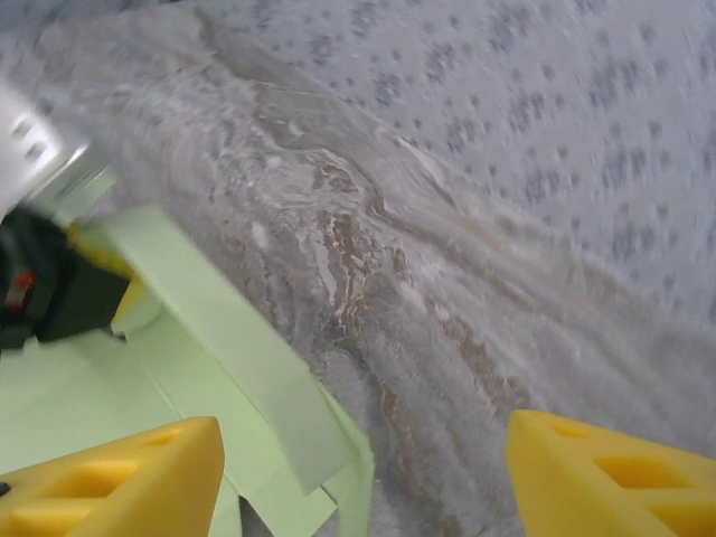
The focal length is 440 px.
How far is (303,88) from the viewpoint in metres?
0.593

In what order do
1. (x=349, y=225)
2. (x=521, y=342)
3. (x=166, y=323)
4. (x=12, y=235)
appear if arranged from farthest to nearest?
(x=349, y=225)
(x=521, y=342)
(x=166, y=323)
(x=12, y=235)

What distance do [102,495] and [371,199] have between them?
0.429 meters

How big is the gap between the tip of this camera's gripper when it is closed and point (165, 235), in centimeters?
19.1

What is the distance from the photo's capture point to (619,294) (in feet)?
1.548

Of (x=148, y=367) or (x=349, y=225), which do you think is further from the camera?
(x=349, y=225)

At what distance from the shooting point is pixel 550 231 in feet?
1.693

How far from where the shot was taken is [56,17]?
57.6 centimetres

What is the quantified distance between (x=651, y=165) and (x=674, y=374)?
0.677 ft

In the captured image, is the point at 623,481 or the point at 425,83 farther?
the point at 425,83

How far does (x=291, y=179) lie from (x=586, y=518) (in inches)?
17.56

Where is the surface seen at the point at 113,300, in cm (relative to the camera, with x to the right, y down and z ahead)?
(-14.6, 1.9, 25.8)

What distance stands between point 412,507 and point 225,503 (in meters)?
0.125

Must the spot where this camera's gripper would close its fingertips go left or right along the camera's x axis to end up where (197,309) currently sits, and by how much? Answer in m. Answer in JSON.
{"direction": "left", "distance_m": 0.078}

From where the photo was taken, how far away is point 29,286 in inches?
7.92

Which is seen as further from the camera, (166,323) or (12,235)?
(166,323)

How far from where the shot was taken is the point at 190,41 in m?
0.607

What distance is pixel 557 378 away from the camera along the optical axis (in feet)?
1.272

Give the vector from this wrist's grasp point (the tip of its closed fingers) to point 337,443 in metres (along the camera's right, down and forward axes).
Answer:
(-0.012, 0.048, 0.114)

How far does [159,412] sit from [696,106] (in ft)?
1.659

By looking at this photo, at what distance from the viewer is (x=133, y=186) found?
0.423 metres

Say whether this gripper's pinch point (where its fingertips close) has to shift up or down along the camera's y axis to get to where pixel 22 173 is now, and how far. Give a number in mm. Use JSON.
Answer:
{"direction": "up", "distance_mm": 76}

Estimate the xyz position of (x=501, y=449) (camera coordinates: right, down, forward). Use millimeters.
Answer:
(110, 140, 337)

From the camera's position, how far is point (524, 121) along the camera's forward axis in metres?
0.484

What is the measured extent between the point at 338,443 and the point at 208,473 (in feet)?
0.425

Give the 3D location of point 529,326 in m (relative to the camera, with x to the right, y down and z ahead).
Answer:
(0.163, 0.055, 0.419)

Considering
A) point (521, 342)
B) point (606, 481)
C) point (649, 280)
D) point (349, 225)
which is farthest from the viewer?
point (649, 280)
